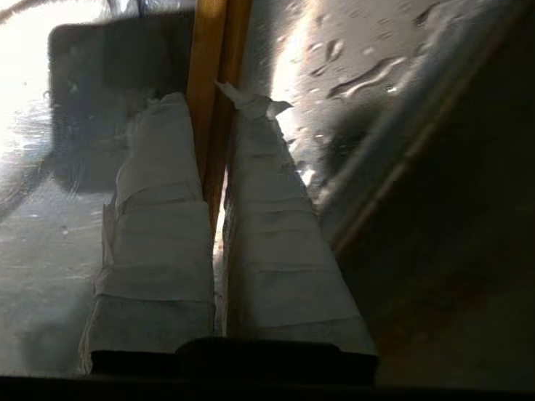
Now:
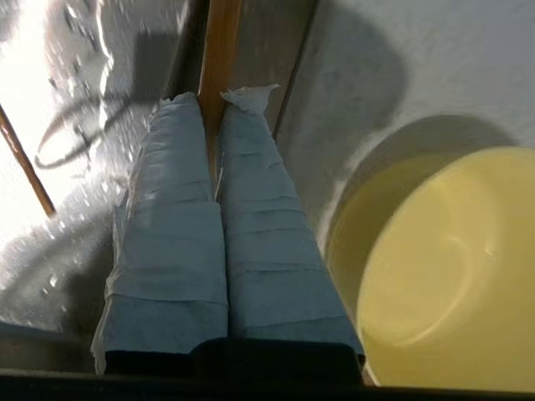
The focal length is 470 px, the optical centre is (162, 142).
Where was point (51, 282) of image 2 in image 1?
out of view
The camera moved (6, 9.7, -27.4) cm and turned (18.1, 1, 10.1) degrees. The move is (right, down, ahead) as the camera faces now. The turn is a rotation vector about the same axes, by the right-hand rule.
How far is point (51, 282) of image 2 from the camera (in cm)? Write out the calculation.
Match in image 1: out of view, so can't triangulate
Depth by eye ≈ 42.9 cm
